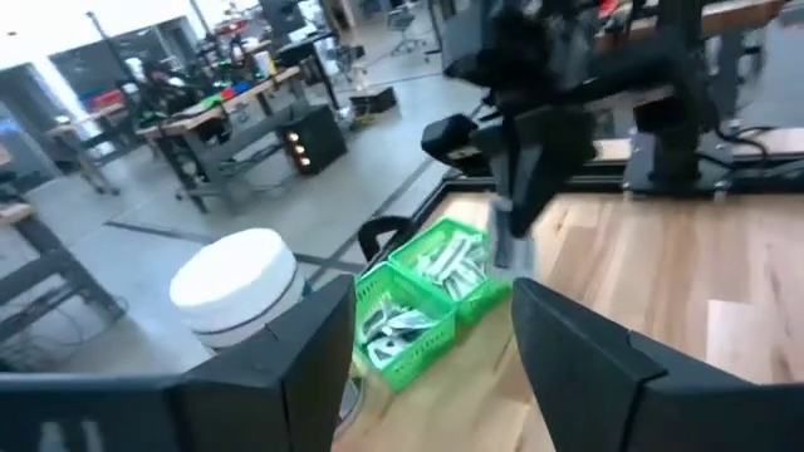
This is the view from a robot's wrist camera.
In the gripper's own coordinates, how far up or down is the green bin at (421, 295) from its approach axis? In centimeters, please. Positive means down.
19.2
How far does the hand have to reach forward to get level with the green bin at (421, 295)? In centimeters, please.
34.6
